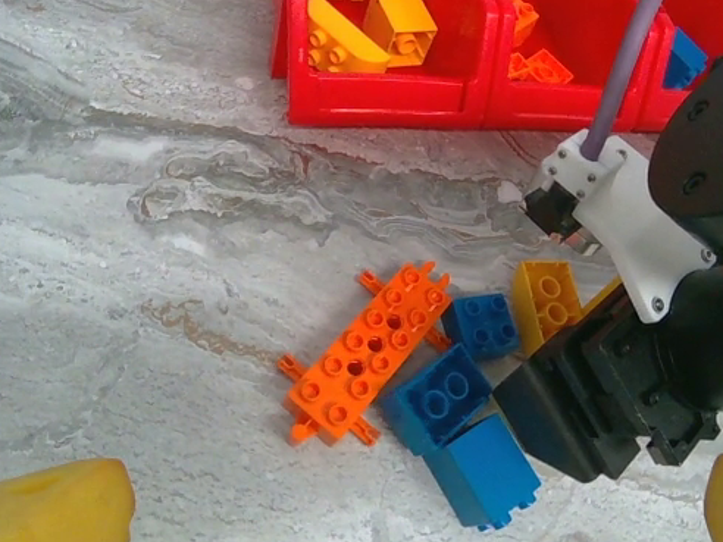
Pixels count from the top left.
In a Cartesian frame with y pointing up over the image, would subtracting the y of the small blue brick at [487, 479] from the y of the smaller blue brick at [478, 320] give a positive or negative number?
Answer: Positive
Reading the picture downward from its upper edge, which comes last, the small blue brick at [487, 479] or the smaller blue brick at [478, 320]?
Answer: The small blue brick
